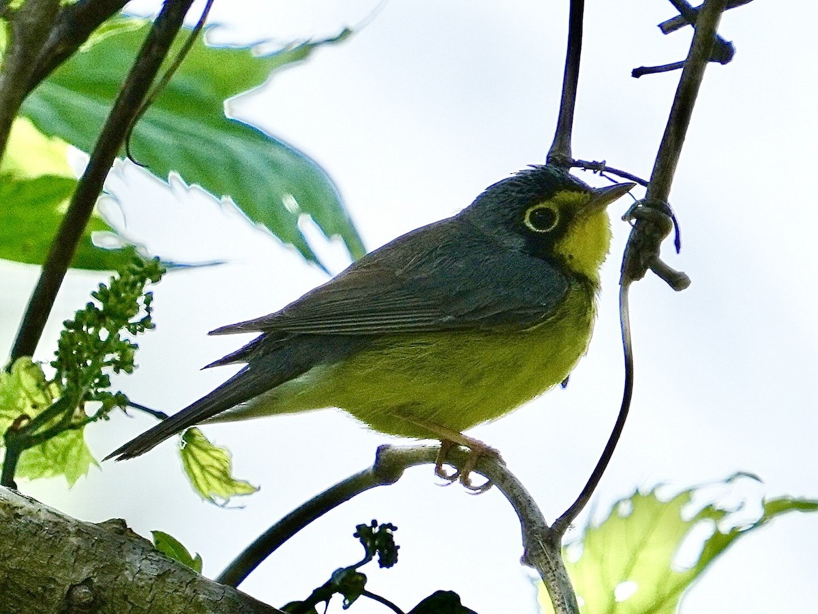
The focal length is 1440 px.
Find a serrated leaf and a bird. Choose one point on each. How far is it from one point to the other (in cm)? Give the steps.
Serrated leaf: pixel (199, 131), depth ~ 29.4 cm
Bird: pixel (433, 324), depth ~ 37.0 cm
Difference in the image plane ~ 6.4 cm
Depth difference = 37.0 - 29.4 = 7.6 cm
Distance = sqrt(difference in the image plane**2 + depth difference**2) = sqrt(6.4**2 + 7.6**2) = 9.9 cm
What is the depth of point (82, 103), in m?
0.296
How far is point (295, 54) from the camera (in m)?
0.296
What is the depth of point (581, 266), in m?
0.394
